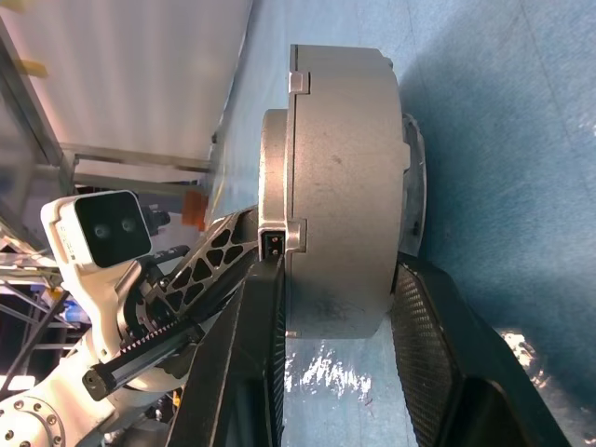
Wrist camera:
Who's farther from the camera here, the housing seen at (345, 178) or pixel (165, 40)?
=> Pixel (165, 40), I'd say.
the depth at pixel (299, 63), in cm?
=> Approximately 9.8 cm.
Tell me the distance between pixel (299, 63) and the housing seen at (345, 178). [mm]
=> I'd say 36 mm.
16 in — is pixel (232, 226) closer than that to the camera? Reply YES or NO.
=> YES.
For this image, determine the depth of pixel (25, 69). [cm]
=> That's 75.5 cm.
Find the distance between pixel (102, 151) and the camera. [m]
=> 0.985 m or so.
